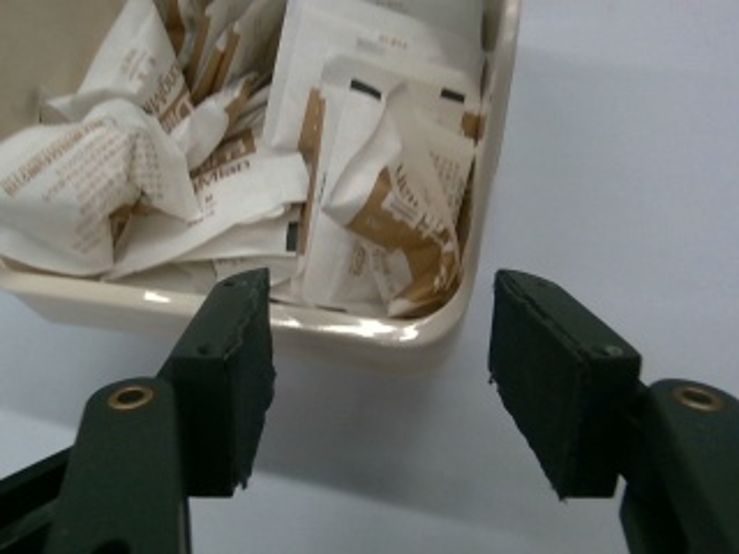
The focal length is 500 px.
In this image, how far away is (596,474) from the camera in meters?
0.075

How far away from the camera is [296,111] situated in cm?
13.3

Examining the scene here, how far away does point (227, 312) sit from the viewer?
8.1 cm

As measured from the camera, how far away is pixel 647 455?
0.067 metres

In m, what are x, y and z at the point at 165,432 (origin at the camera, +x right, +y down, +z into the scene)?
(-0.024, 0.019, 0.058)

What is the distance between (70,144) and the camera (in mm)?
122

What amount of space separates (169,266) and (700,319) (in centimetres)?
16.7

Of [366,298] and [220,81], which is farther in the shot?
[220,81]

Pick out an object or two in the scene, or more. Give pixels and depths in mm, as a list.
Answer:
- cream box [331,328]: 101 mm

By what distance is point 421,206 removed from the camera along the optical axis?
11.8 cm

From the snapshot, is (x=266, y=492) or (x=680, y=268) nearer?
(x=266, y=492)

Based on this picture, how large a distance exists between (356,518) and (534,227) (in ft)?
0.409

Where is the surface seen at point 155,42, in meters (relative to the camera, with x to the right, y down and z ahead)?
(-0.067, -0.074, 0.153)

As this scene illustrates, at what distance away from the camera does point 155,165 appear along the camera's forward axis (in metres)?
0.131

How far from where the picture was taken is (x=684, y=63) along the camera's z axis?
0.257 m

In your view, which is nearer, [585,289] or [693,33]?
[585,289]

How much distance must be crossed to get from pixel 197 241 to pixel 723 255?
0.178 meters

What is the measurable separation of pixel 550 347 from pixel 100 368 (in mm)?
161
